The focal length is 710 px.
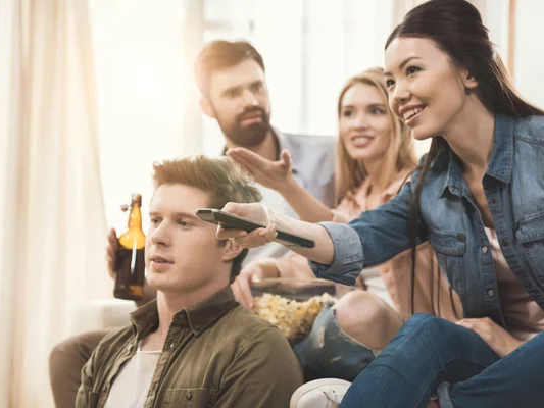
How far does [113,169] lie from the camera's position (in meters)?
2.48

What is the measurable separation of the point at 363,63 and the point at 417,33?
84 cm

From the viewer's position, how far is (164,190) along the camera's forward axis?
62.1 inches

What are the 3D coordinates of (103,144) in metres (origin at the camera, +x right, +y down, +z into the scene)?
(-0.59, -0.21, 2.49)

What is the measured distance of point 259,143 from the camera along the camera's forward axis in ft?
7.63

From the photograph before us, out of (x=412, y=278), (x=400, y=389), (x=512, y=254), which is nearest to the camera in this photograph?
(x=400, y=389)

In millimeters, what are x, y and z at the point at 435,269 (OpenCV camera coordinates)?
(435, 175, 1911)

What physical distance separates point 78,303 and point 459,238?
56.6 inches

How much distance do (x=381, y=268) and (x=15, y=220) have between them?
1.28 m

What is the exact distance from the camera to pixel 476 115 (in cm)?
155

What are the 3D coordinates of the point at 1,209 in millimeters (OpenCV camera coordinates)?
(-924, 19, 2432)

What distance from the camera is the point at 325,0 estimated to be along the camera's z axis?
245 cm

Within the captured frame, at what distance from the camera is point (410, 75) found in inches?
61.2

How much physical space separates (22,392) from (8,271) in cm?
41

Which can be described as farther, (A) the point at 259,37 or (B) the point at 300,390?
(A) the point at 259,37

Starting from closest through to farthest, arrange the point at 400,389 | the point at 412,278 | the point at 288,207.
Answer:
the point at 400,389, the point at 412,278, the point at 288,207

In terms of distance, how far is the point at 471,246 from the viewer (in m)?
1.55

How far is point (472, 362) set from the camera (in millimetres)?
1343

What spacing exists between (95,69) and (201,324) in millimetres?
1333

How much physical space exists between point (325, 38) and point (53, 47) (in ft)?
3.11

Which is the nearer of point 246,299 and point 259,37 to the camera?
point 246,299

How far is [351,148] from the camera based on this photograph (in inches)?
88.1

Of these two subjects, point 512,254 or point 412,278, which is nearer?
point 512,254
